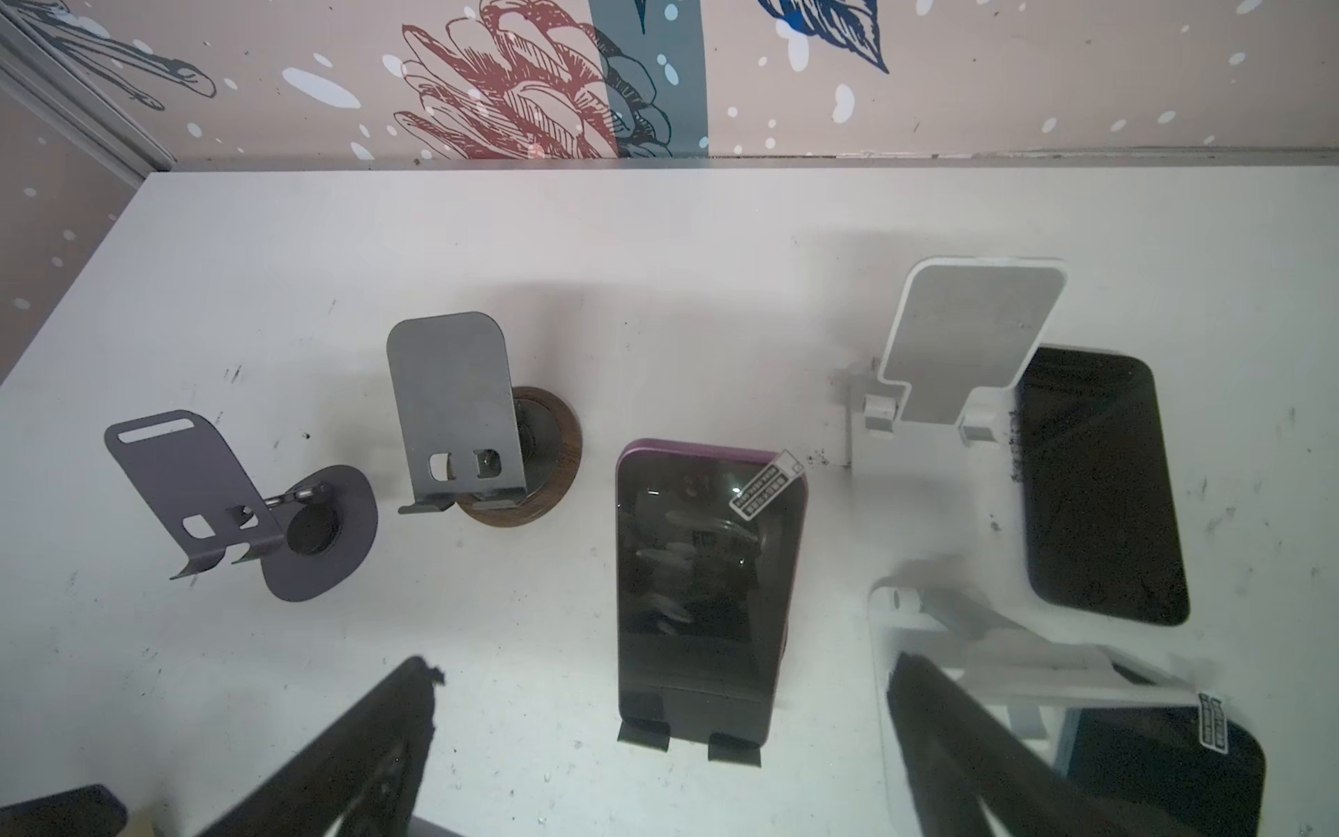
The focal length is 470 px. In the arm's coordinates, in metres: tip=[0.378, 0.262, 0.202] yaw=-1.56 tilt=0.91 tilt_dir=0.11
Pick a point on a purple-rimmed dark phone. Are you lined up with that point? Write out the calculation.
Purple-rimmed dark phone: at (704, 565)
Where the gripper would land if it went straight down: (698, 662)
Offset right in the picture ≈ 0.005 m
Offset up in the picture ≈ 0.033 m
Picture right, in the arm's axes = (cos(yaw), sin(yaw)) = (cos(-1.56), sin(-1.56)) = (0.011, -1.000)
Picture up, in the arm's axes = (-sin(yaw), cos(yaw)) = (1.000, 0.011)
Move = offset right * picture right + offset up * picture up = 0.005 * (0.011, -1.000) + 0.033 * (1.000, 0.011) = (0.033, -0.005) m
Goal = tip + move = (0.378, 0.262) + (0.033, -0.005) = (0.411, 0.257) m
Length of the move = sqrt(0.033^2 + (-0.005)^2) = 0.033 m
Lined up (within 0.02 m)? 0.033 >= 0.02, so no
